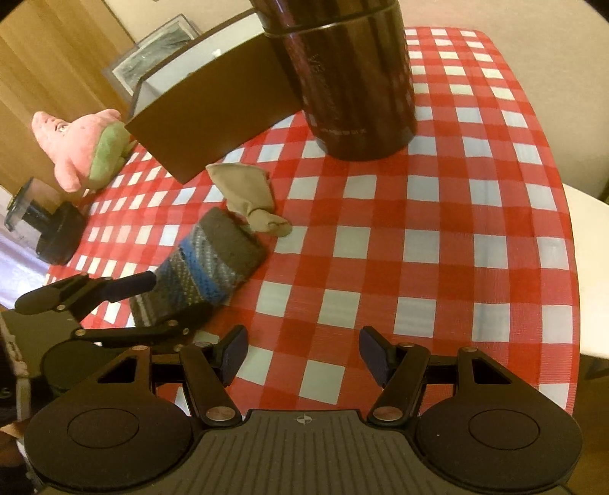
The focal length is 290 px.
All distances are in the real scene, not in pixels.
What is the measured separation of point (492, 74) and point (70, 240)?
2.342 feet

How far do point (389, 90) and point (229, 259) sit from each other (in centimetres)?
19.4

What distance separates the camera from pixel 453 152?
0.743ft

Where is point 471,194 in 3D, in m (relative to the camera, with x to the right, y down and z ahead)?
(0.139, -0.057, 0.204)

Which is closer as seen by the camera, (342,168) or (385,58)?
(385,58)

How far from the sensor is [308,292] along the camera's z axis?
0.220 metres

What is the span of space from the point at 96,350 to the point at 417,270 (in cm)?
21.8

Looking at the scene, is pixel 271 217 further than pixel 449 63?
No

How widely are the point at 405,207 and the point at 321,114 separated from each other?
0.107 metres

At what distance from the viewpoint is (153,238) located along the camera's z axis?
1.047 ft

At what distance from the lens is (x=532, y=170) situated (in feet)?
0.619

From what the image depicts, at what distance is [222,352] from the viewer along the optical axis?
0.108 m

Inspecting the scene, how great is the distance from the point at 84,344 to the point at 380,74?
273mm

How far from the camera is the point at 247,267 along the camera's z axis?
237mm

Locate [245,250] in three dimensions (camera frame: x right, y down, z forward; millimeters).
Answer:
(-50, -10, 237)

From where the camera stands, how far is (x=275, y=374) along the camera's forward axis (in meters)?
0.200

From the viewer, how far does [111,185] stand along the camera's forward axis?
437 millimetres

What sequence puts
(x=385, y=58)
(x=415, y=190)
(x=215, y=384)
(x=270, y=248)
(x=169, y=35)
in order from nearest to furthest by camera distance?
(x=215, y=384)
(x=385, y=58)
(x=415, y=190)
(x=270, y=248)
(x=169, y=35)

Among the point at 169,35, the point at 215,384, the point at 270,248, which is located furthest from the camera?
the point at 169,35

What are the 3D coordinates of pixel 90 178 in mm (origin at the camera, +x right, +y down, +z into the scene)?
(-394, -155, 402)

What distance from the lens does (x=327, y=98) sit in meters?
0.199

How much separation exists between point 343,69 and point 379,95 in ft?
0.127

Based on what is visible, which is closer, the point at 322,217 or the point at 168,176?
the point at 322,217
